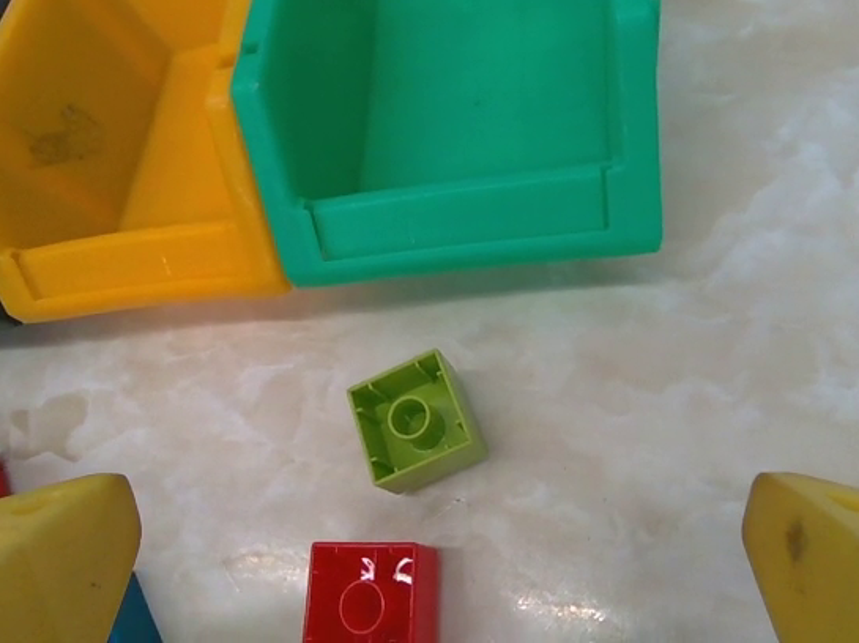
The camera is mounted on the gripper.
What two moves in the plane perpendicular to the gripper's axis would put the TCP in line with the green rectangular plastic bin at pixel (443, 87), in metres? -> The sideways and vertical offset from the gripper's axis to the green rectangular plastic bin at pixel (443, 87) is 0.002 m to the right and 0.027 m up.
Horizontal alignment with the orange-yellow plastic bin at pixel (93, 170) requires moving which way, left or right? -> Hmm, left.
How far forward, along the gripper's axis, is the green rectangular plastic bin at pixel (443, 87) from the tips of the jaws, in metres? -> 0.208 m in the pointing direction.
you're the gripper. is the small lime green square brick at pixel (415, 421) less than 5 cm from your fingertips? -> no
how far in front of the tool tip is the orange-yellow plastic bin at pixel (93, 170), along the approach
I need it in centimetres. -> Still 19.7 cm.
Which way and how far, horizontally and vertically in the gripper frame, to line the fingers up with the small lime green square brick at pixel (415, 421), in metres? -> Move the gripper 0.008 m to the left and 0.054 m down.
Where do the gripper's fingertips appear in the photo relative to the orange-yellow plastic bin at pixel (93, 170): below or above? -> In the photo, the gripper's fingertips are below the orange-yellow plastic bin at pixel (93, 170).
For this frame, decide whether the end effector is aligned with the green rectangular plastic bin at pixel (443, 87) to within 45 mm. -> yes
